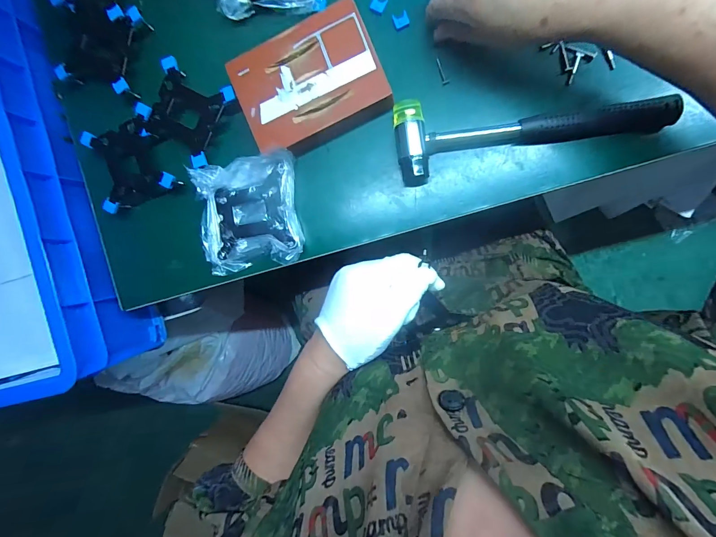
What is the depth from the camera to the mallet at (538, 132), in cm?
31.7
